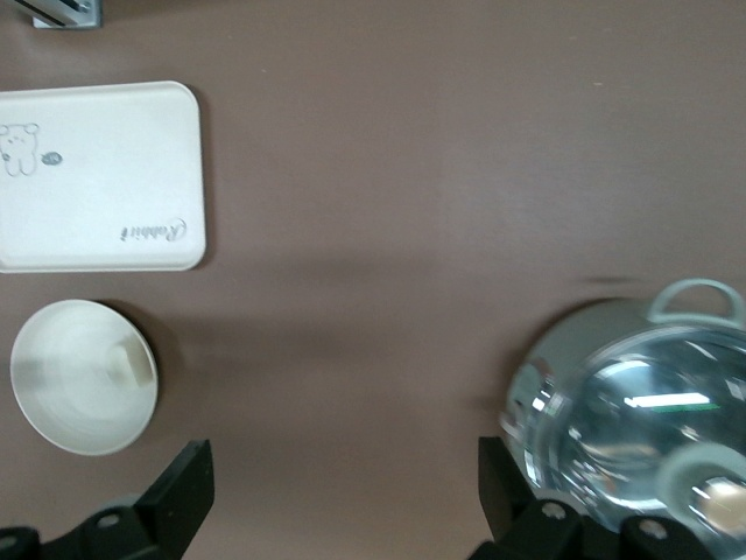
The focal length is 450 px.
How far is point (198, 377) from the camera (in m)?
0.564
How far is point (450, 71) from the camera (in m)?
0.489
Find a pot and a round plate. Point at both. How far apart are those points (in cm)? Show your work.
Pot: pixel (625, 414), depth ≈ 46.0 cm
Round plate: pixel (84, 376), depth ≈ 58.5 cm
Gap across the image ≈ 63.8 cm
Depth gap = 58.5 - 46.0 = 12.5 cm
Straight-line distance = sqrt(gap across the image^2 + depth gap^2) = sqrt(63.8^2 + 12.5^2) = 65.0 cm
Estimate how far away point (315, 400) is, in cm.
54.6
